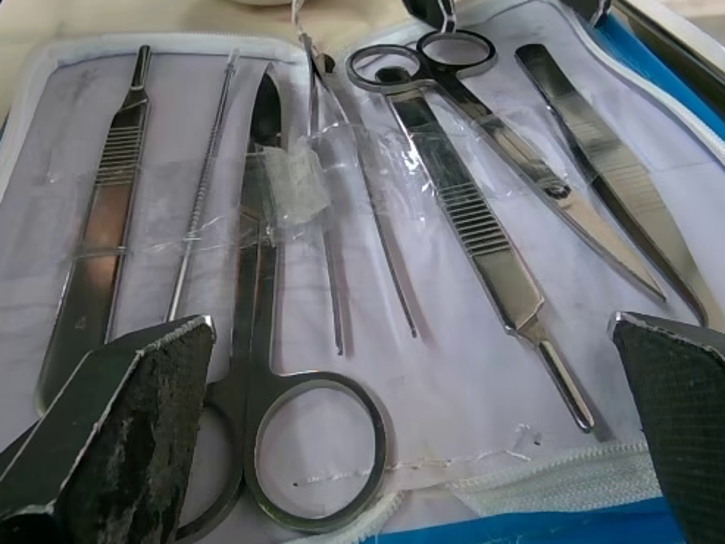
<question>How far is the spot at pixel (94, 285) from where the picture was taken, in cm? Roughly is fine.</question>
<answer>12 centimetres</answer>
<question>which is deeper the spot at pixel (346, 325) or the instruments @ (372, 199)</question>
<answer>the instruments @ (372, 199)</answer>
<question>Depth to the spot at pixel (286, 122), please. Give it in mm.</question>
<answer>161 millimetres</answer>
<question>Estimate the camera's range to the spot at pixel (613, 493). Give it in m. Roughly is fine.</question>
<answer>0.09 metres</answer>
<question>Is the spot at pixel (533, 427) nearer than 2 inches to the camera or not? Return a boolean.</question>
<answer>false</answer>
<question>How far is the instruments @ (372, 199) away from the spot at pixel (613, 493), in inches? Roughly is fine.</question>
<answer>3 inches</answer>
